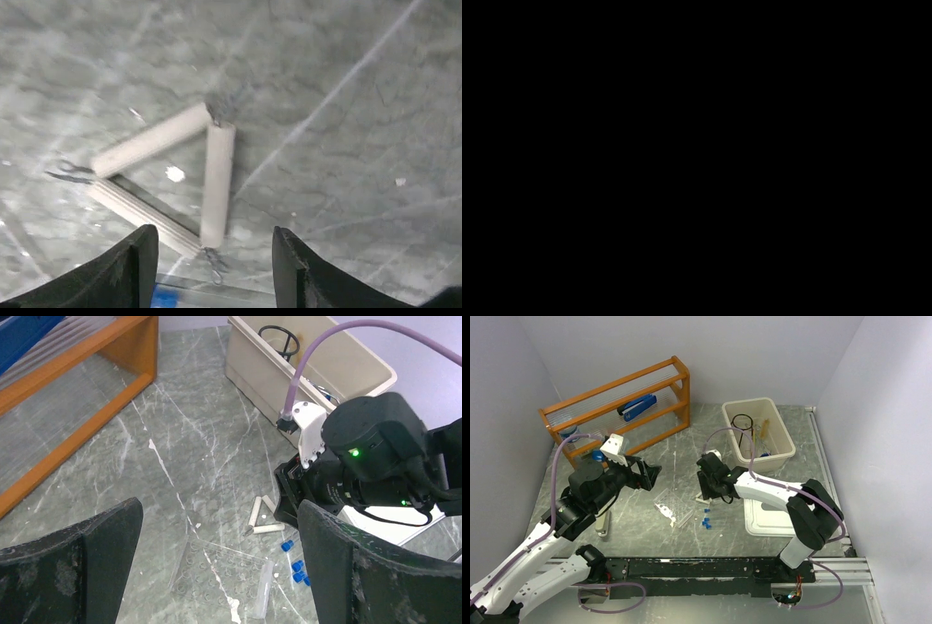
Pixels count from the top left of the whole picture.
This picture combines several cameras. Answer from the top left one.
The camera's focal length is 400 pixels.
- What's the distance from my viewpoint to the white triangle located at (218, 180)? Round it.
- 17 centimeters.
